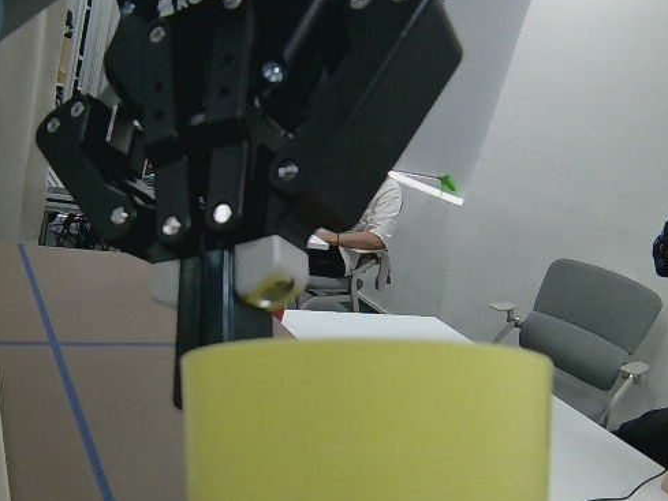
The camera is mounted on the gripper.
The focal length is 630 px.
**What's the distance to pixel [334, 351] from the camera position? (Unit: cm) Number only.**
10.6

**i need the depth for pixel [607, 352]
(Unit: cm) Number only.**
242.9

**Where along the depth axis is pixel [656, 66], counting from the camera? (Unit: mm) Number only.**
2533

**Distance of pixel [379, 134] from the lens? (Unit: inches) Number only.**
6.6

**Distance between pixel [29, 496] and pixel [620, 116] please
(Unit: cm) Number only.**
263.8

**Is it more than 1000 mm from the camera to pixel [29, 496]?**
No

